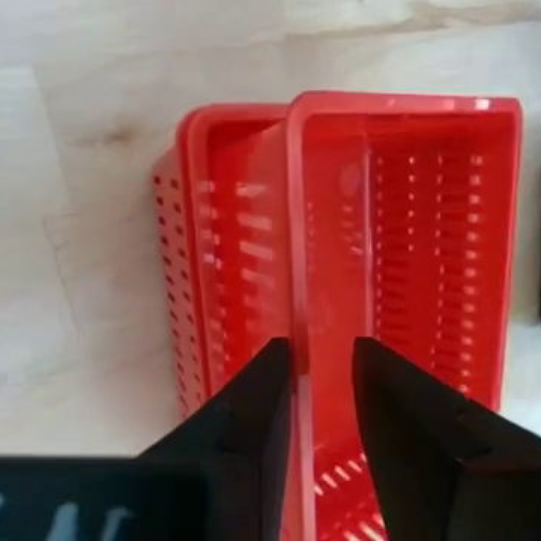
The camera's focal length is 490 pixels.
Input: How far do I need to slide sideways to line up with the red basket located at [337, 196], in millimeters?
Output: 15 to the right
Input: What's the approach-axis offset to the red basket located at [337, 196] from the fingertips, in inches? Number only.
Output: 4
